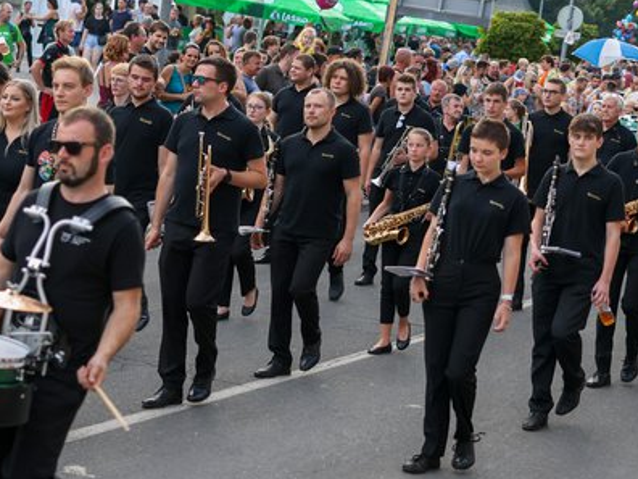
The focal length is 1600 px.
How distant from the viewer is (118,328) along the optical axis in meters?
5.57

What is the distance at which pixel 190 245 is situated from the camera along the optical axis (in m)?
9.51

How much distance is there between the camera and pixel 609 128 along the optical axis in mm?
14123

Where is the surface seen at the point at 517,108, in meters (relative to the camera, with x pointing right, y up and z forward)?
(1.80, 1.18, 14.64)

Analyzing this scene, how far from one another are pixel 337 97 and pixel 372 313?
1879 millimetres

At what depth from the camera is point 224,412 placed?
9332mm

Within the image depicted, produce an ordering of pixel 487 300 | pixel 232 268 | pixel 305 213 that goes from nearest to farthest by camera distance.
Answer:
pixel 487 300, pixel 305 213, pixel 232 268

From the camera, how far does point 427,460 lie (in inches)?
337

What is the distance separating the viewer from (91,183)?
5.71m

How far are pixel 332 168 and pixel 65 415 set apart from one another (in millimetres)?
5015

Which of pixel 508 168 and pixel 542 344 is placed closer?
pixel 542 344

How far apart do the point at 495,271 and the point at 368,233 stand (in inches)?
143

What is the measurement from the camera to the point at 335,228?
1048 centimetres

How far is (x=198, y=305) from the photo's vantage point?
9362 millimetres

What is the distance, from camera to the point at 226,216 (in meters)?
9.70

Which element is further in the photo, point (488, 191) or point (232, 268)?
point (232, 268)

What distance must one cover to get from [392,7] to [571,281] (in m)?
16.9

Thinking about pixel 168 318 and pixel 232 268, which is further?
pixel 232 268

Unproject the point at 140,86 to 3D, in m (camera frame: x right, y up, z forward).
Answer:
(-1.14, 0.98, 10.19)

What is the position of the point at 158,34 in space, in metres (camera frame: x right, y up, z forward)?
(-2.13, 2.71, 21.18)

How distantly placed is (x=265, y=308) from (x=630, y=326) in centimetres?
297

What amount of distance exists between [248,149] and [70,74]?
1.40 metres

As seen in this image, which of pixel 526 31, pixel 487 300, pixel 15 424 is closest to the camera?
pixel 15 424
